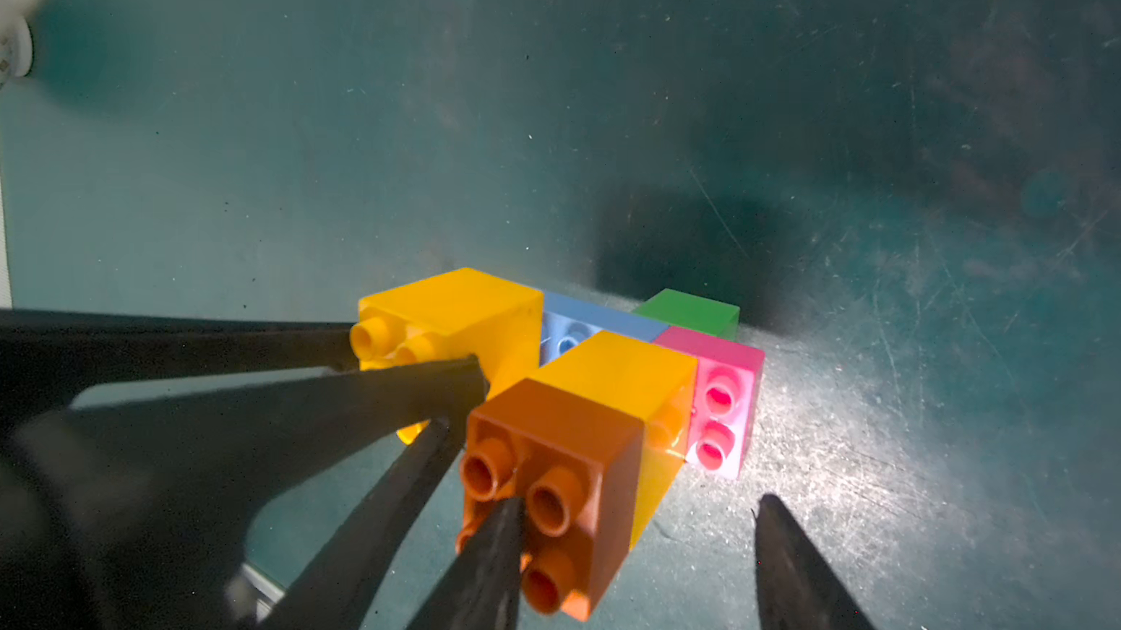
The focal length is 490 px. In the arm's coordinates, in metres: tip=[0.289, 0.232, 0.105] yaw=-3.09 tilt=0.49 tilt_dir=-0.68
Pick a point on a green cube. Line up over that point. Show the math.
Green cube: pixel (690, 311)
Where the gripper would land: (626, 530)
Offset right in the picture ≈ -0.006 m, after correcting for the viewing angle (in raw pixels, the point is right of the landing spot)
Offset up in the picture ≈ 0.023 m
Picture right, in the arm's axes = (cos(yaw), sin(yaw)) = (cos(-3.09), sin(-3.09)) = (-0.999, -0.052)
Picture up, in the arm's axes = (-sin(yaw), cos(yaw)) = (0.052, -0.999)
Move = offset right · picture right + offset up · picture up = -0.006 · (-0.999, -0.052) + 0.023 · (0.052, -0.999) = (0.007, -0.023) m
Target = tip + move = (0.289, 0.232) + (0.007, -0.023) = (0.296, 0.209) m
Length of the move = √(0.007² + (-0.023)²) = 0.024 m
Lined up before moving (within 0.02 m)? 0.024 ≥ 0.02, so no
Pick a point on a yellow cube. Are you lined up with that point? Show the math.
Yellow cube: pixel (459, 315)
Where the gripper would land: (626, 530)
Offset right in the picture ≈ -0.051 m
Offset up in the picture ≈ 0.031 m
Picture right, in the arm's axes = (cos(yaw), sin(yaw)) = (cos(-3.09), sin(-3.09)) = (-0.999, -0.052)
Picture up, in the arm's axes = (-sin(yaw), cos(yaw)) = (0.052, -0.999)
Move = offset right · picture right + offset up · picture up = -0.051 · (-0.999, -0.052) + 0.031 · (0.052, -0.999) = (0.053, -0.028) m
Target = tip + move = (0.289, 0.232) + (0.053, -0.028) = (0.342, 0.204) m
Length of the move = √(0.053² + (-0.028)²) = 0.060 m
Lined up (within 0.02 m)? 0.060 ≥ 0.02, so no
